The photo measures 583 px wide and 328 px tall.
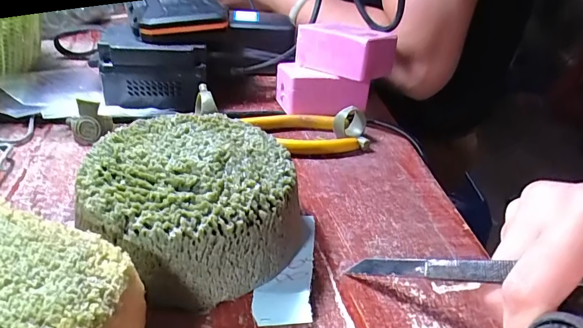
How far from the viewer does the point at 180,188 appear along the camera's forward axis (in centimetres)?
17.6

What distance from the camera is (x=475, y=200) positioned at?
0.781 meters

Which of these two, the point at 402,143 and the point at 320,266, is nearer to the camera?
the point at 320,266

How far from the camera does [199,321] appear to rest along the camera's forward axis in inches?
6.76

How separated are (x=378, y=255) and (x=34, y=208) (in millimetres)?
189

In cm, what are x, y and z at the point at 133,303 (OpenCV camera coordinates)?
(-5.8, 5.1, 14.8)

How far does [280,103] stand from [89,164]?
0.188 metres

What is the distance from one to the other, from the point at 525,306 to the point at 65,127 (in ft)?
0.966

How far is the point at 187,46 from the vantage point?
1.003 feet

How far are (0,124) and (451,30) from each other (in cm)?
38.2

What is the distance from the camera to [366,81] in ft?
1.045

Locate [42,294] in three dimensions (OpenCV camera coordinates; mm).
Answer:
(-79, 42, 129)

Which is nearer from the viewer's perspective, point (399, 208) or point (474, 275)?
point (474, 275)

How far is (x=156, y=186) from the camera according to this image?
0.578 ft

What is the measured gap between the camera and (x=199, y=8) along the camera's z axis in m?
0.337

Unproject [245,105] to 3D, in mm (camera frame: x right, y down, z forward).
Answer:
(-39, -50, 346)

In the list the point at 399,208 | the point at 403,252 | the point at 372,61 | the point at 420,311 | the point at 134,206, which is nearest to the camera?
the point at 134,206

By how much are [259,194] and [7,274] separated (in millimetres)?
94

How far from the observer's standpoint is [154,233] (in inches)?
6.20

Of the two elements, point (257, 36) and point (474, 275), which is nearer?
point (474, 275)

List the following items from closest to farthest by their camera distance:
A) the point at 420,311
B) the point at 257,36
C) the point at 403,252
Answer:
the point at 420,311, the point at 403,252, the point at 257,36

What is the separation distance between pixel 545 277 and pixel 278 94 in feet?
0.819

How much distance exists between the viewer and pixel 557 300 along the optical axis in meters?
0.140
